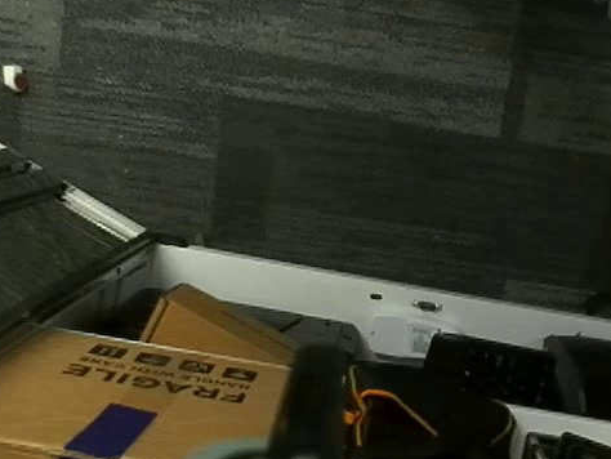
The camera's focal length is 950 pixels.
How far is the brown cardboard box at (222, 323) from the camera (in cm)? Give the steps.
True size ≈ 12.9 cm
Edges: (154, 312), (280, 333)
Size in the image = sqrt((280 - 154)^2 + (333 - 312)^2) = 128 px
Distance from the camera = focal length * true size / size in the image = 950 * 12.9 / 128 = 95.7 cm
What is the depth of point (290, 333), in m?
1.089
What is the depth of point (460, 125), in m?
1.190
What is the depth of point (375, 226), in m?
1.216
